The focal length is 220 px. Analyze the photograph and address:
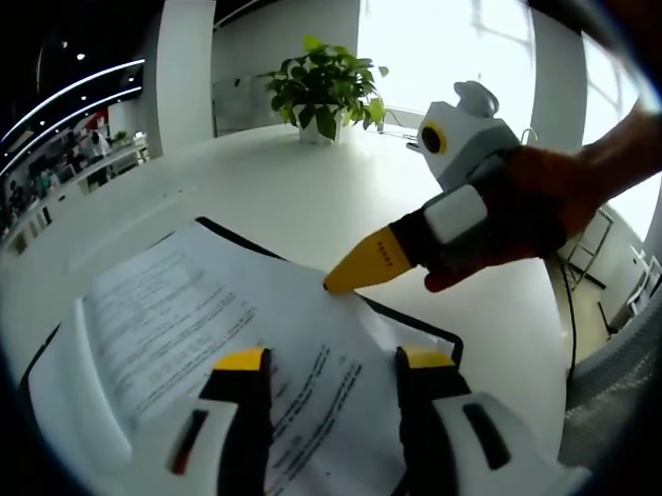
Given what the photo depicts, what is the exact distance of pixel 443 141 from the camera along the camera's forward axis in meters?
0.139

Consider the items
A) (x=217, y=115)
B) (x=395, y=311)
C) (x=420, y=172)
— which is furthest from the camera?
(x=217, y=115)

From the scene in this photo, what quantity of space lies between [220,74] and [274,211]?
138.52 inches

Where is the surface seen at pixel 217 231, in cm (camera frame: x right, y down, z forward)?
(-13.1, -2.0, 23.4)

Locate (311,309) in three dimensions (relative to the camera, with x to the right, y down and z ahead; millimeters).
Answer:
(-13, 41, 146)

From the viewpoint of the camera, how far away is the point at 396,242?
0.110 m

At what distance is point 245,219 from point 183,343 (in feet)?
0.568

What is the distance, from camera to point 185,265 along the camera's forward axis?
0.578 ft

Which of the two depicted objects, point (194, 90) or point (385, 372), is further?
point (194, 90)

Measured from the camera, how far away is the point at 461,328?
0.144 meters

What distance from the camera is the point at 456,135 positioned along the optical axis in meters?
0.124

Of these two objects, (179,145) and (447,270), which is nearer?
(447,270)

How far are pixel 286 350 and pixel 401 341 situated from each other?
0.238ft

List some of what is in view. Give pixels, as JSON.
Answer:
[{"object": "potted plant", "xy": [325, 86]}]

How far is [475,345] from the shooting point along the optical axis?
0.425 feet

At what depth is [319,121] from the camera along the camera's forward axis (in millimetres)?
528

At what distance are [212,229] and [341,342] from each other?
0.199m

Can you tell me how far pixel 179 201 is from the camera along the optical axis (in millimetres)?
300
